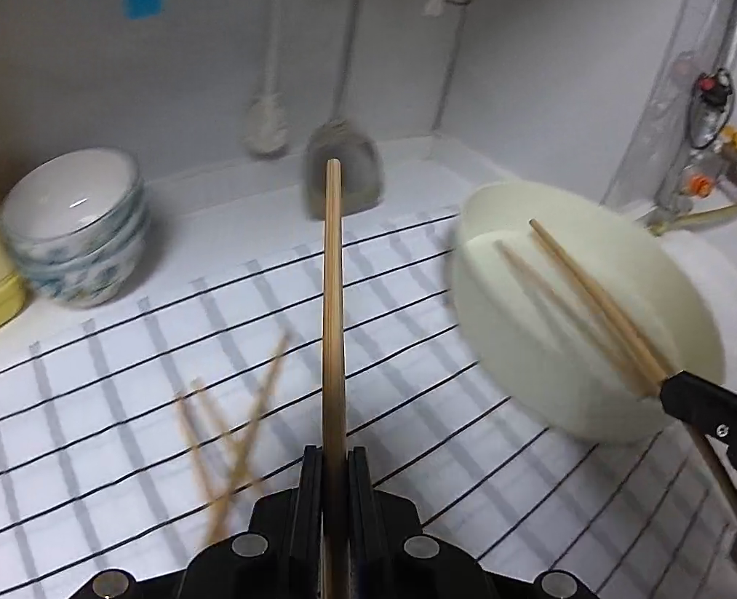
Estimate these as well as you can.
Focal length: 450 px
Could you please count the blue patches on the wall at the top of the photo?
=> One
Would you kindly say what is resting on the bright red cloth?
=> The cloth is actually white with dark lines
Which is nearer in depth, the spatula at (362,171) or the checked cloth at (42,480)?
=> Between the spatula at (362,171) and the checked cloth at (42,480), the one that comes first in depth is the checked cloth.
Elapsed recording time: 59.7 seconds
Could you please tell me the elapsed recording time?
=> The elapsed recording time is 59.7 seconds.
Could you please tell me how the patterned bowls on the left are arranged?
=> Stacked upright
